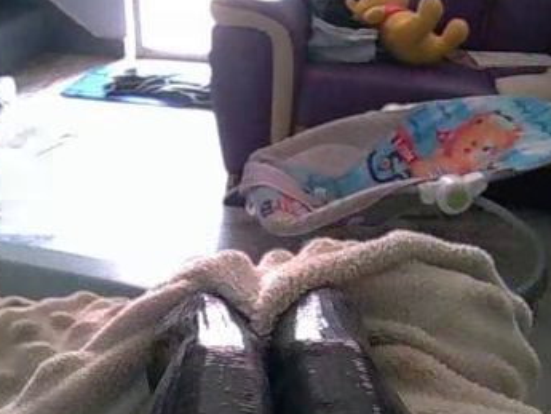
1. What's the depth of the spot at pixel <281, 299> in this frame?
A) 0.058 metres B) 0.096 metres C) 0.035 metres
B
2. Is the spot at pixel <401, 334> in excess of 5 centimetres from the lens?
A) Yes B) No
A
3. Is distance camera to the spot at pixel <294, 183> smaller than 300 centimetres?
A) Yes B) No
A
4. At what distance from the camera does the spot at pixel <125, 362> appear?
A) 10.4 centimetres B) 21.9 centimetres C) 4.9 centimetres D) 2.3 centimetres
A
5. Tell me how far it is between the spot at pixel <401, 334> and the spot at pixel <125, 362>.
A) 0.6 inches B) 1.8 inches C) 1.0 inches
B
